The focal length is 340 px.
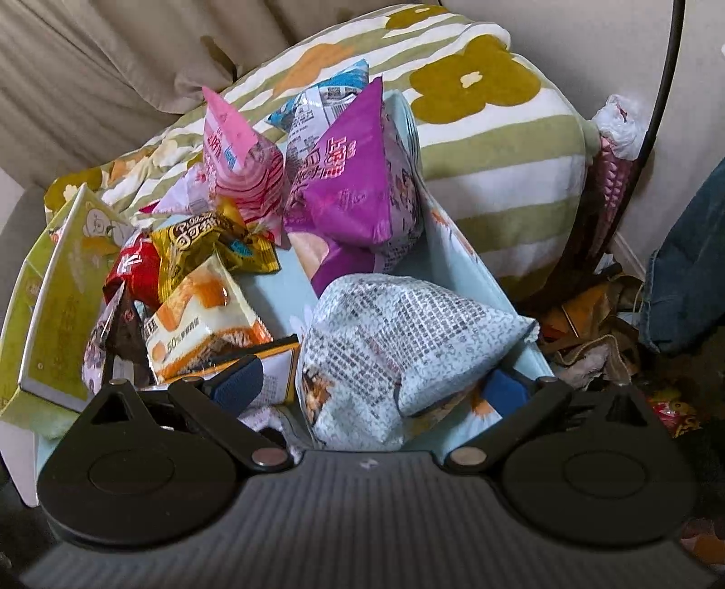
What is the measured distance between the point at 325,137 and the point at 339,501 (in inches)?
7.92

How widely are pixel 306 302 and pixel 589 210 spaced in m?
0.702

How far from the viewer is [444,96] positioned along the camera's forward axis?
574 mm

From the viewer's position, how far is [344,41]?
85.1 centimetres

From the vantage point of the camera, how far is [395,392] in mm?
109

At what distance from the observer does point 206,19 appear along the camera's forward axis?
2.845 ft

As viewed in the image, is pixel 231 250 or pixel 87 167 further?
pixel 87 167

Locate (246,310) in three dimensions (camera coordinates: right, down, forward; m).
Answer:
(-0.085, 0.020, 0.227)

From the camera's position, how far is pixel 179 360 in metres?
0.204

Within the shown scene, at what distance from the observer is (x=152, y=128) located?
4.059 ft

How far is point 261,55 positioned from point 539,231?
1.262 metres

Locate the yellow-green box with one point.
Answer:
(63,290)

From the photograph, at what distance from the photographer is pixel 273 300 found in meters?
0.259

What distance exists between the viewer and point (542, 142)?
0.468 metres

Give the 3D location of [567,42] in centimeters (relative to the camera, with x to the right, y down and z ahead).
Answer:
(48.7, -58.0, 54.9)

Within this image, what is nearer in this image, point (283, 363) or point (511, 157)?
point (283, 363)

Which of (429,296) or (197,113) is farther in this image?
(197,113)

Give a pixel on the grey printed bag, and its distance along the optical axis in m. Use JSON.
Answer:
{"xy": [399, 335], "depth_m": 0.114}
